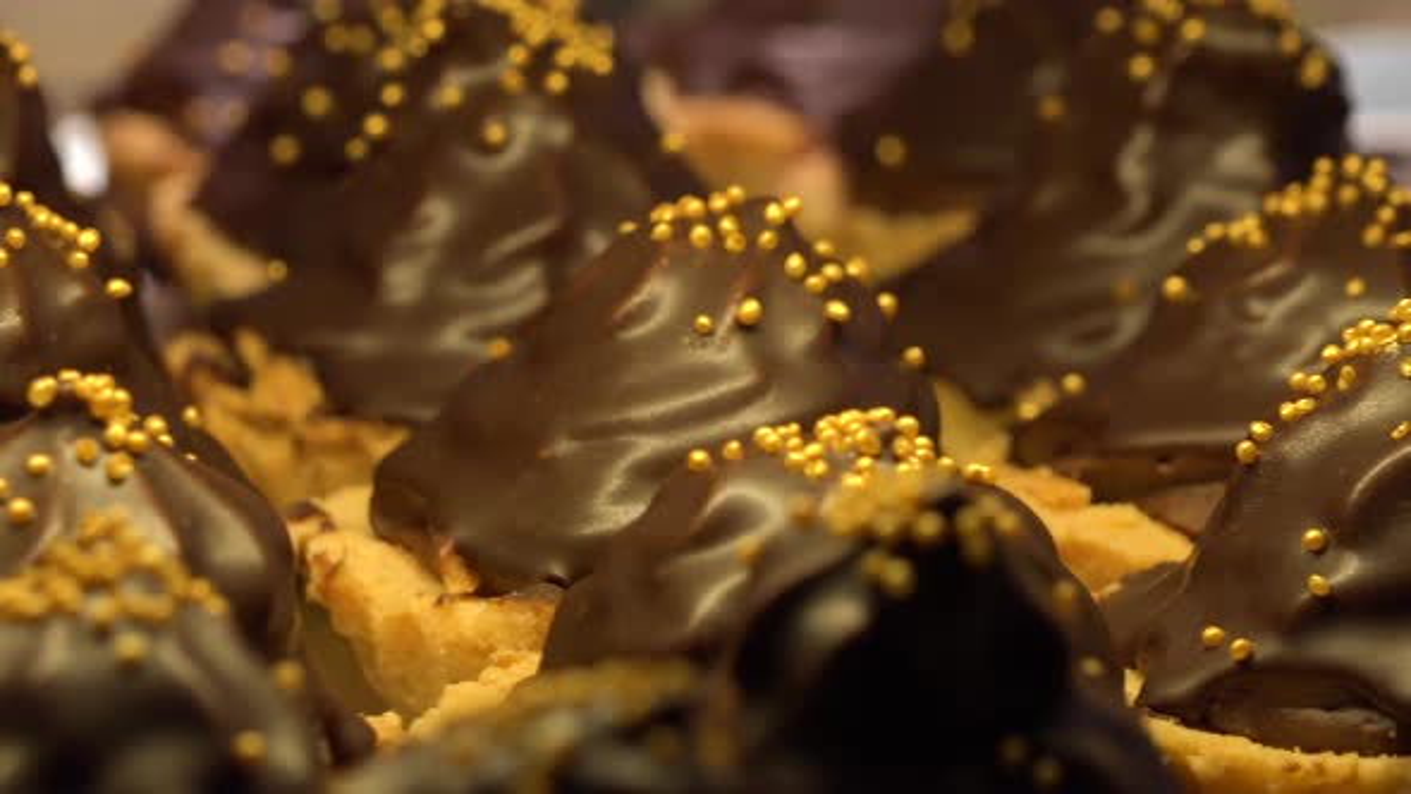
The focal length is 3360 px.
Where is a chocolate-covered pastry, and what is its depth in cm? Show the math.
Position in the image: (642, 388)
Endpoints: (379, 532), (862, 264)
Apparent size = √((862 − 379)² + (532 − 264)²) = 552 px
Real size ≈ 4.6 cm
Depth = focal length × real size / apparent size = 3360 × 4.6 / 552 = 28.0 cm
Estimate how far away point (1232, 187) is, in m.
0.328
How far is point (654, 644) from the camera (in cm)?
24.9
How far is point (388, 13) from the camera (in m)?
0.344
